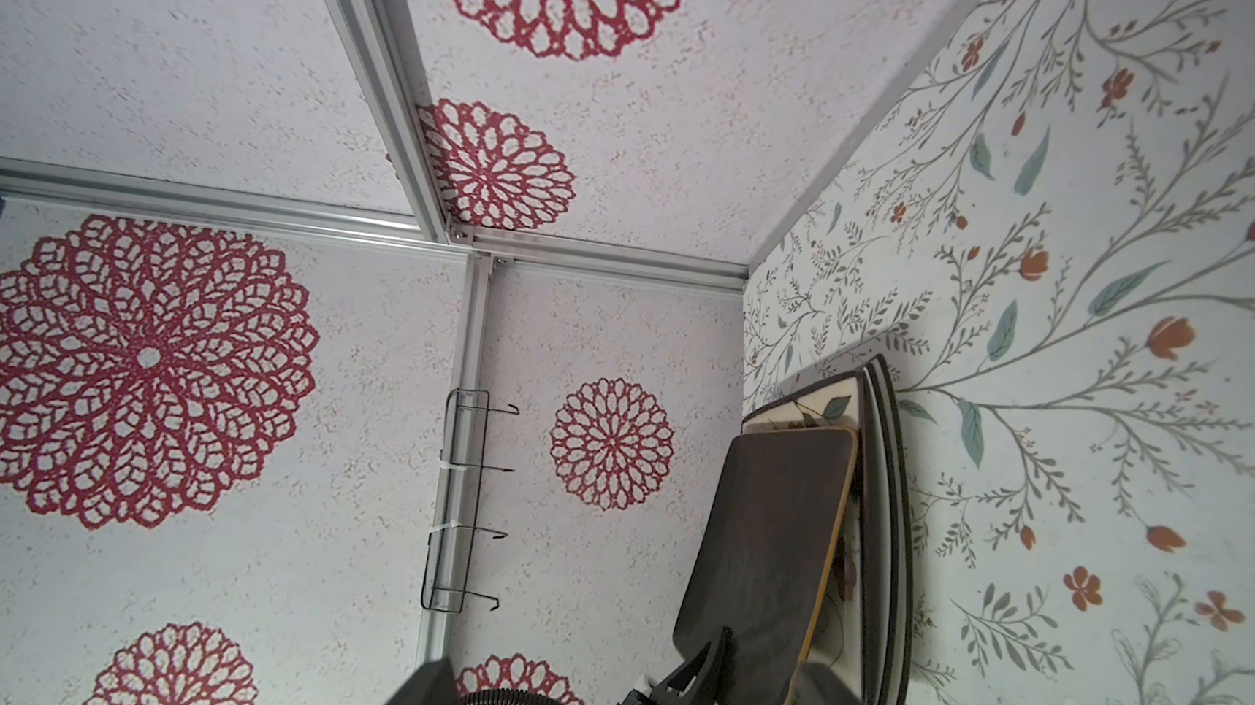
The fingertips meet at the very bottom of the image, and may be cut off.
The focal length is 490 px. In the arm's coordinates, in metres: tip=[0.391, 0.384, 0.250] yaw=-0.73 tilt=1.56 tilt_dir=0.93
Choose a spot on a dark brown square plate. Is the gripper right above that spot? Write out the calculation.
Dark brown square plate: pixel (763, 554)
Going straight down, the gripper lands: right of the image
Offset right in the image ≈ -0.195 m
Offset up in the image ≈ 0.230 m
Image right, in the arm's axes = (cos(yaw), sin(yaw)) = (cos(-0.73), sin(-0.73)) = (0.745, -0.667)
Image up, in the arm's axes = (-sin(yaw), cos(yaw)) = (0.667, 0.745)
Move = offset right * image right + offset up * image up = -0.195 * (0.745, -0.667) + 0.230 * (0.667, 0.745) = (0.008, 0.301) m
New position = tip + move = (0.391, 0.384) + (0.008, 0.301) = (0.399, 0.685) m
Distance to move = sqrt(0.008^2 + 0.301^2) = 0.301 m
Lined up (within 0.02 m)? 0.301 >= 0.02, so no
